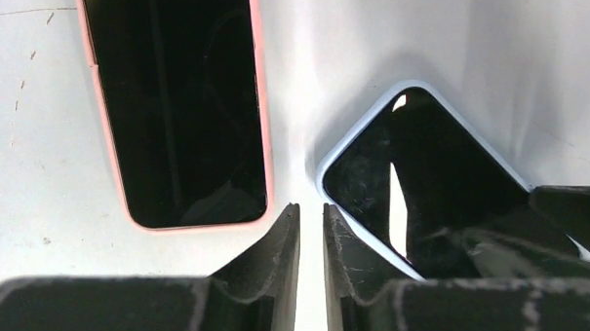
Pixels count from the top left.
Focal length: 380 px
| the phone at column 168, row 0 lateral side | left |
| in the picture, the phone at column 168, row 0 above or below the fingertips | above |
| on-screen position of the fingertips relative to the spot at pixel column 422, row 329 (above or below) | above |
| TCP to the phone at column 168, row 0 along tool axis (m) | 0.08 |
